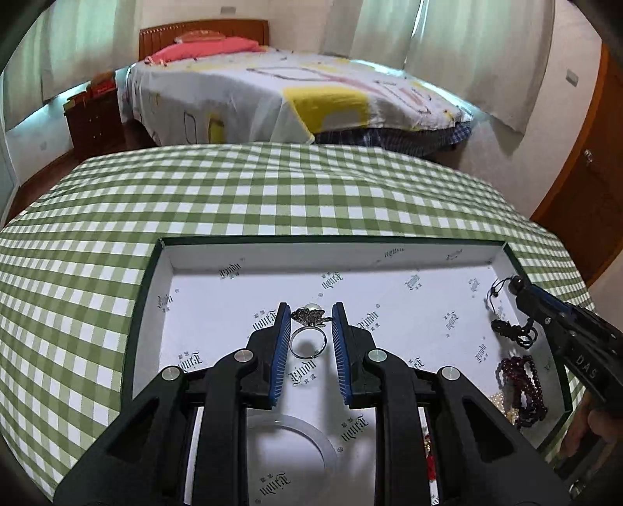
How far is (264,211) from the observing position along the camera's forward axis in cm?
22.3

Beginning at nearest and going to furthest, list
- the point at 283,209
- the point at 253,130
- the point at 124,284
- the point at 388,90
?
the point at 124,284
the point at 283,209
the point at 253,130
the point at 388,90

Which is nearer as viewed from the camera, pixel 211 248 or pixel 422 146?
pixel 211 248

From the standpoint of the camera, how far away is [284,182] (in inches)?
9.94

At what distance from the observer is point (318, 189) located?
0.810 feet

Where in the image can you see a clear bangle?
(287,439)

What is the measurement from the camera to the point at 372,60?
1.263 meters

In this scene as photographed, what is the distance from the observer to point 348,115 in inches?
16.67

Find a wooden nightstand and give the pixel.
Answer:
(95, 116)

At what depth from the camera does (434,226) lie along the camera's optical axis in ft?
0.819

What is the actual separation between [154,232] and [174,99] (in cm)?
68.9

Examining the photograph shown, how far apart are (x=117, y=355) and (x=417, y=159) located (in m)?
0.511

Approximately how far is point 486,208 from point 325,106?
0.351m

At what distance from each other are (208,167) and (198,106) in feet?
1.275

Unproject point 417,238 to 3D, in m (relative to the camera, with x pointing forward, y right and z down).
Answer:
(0.184, 0.087, -0.011)

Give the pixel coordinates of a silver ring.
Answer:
(310, 334)

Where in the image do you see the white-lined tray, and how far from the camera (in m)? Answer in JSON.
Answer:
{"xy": [390, 249], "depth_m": 0.181}

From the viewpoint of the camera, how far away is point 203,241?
0.496 feet

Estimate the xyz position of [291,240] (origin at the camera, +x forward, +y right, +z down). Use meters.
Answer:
(0.162, -0.014, -0.007)

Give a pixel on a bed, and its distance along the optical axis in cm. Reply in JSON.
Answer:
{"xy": [291, 85], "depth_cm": 36.9}

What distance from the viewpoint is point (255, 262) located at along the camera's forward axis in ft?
0.555

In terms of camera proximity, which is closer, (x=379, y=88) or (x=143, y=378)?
(x=143, y=378)

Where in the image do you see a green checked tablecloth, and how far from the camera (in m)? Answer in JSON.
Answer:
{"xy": [271, 186], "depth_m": 0.247}
